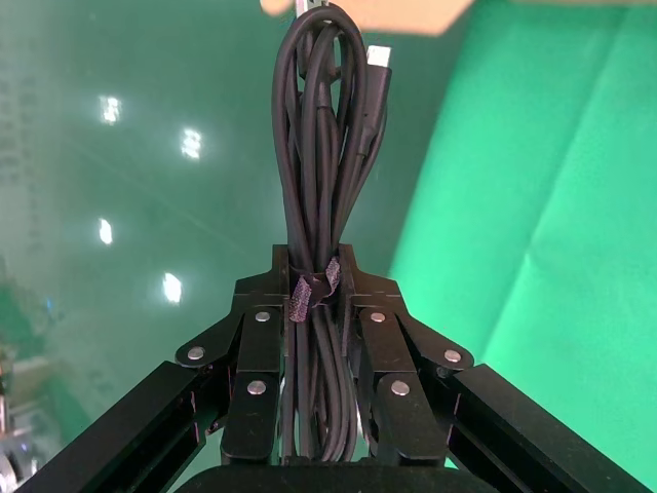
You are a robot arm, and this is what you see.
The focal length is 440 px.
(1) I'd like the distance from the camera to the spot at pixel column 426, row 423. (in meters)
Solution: 0.087
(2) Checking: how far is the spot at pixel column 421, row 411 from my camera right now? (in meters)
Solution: 0.090
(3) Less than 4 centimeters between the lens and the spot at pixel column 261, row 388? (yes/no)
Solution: no
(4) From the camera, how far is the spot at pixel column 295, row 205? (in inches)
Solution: 5.8
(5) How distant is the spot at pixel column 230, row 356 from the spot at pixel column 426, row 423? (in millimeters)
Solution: 48
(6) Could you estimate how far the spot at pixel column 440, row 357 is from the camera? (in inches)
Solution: 4.3
